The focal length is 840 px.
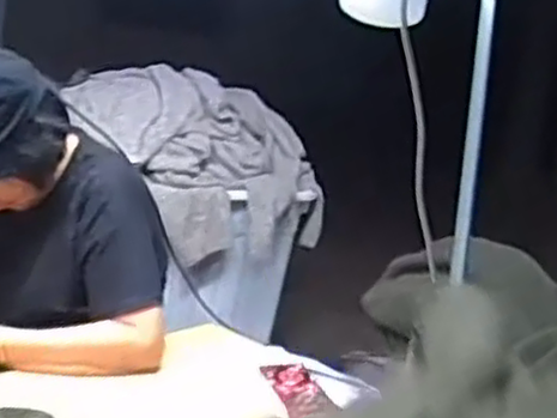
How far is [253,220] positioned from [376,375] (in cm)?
94.1

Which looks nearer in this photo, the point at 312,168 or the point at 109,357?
the point at 109,357

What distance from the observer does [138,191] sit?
139.8 cm

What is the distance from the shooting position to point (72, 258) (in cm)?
131.7

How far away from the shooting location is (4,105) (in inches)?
46.47

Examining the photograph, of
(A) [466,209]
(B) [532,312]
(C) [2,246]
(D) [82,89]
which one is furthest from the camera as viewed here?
(D) [82,89]

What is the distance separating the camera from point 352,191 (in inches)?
90.03

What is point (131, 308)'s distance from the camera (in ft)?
4.154

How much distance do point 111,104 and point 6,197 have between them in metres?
0.990

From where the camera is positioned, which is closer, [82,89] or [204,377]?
[204,377]

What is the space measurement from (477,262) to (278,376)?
22.82 inches

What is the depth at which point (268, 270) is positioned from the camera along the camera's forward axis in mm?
2347

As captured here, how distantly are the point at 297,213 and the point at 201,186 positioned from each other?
0.317 m

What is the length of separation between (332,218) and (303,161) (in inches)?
7.75

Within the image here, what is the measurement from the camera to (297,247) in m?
2.484

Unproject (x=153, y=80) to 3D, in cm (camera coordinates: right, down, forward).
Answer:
(-34.2, -35.4, 231.7)

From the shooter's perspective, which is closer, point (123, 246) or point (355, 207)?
point (123, 246)

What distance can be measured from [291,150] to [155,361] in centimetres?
131.2

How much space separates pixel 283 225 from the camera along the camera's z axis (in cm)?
236.4

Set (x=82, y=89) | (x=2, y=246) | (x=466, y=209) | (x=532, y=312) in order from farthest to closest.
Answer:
(x=82, y=89) > (x=532, y=312) > (x=2, y=246) > (x=466, y=209)

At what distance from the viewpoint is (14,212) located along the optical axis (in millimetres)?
1350

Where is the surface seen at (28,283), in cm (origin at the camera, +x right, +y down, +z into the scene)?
(-39.0, 11.4, 135.3)

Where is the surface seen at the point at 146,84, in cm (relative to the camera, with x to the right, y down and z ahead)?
(-36.0, -34.2, 230.5)
